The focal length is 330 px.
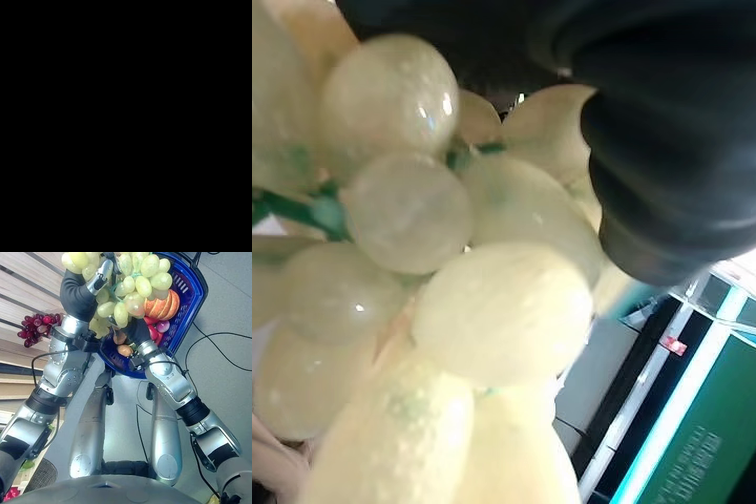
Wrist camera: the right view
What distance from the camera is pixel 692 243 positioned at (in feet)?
0.207

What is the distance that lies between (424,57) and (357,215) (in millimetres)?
36

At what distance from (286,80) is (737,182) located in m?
0.091

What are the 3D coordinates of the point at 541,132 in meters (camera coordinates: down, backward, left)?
(-0.033, -0.093, -0.010)

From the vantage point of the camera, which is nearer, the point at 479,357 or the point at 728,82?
the point at 728,82

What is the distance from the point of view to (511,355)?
75 mm

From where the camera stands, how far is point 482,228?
0.262 feet

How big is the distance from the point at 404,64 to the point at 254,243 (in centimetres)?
5.7

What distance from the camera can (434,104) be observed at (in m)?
0.075

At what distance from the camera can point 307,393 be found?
86 mm

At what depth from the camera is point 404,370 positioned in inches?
3.03

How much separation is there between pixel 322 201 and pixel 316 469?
0.060 meters

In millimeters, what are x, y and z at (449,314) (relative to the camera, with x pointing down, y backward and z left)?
(15, -77, 13)

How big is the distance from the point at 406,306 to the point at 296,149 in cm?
4.4

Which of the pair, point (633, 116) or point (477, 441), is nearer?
point (633, 116)

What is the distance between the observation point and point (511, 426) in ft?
0.265

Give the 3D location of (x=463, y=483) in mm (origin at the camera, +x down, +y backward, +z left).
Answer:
(52, -72, 9)

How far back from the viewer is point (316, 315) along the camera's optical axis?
0.261ft

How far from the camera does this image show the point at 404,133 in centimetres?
7.4

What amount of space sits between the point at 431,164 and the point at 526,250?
0.092 feet
